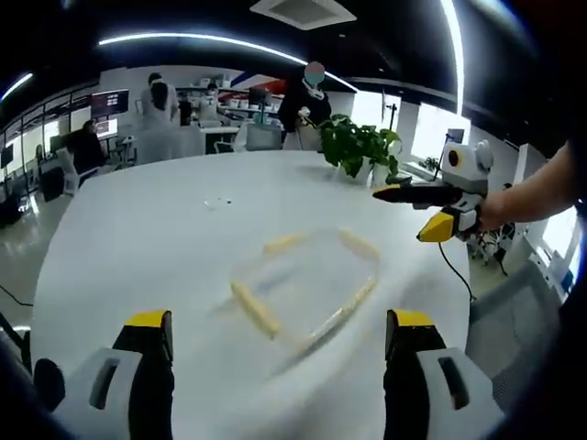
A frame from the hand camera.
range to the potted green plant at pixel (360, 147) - 67.7 cm.
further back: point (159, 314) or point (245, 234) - Point (245, 234).
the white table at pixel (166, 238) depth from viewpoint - 31.4 cm.
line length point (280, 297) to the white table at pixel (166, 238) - 23.7 cm.
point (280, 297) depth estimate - 25.0 cm.
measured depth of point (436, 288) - 28.5 cm.
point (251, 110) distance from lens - 402.6 cm.
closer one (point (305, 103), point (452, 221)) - Point (452, 221).
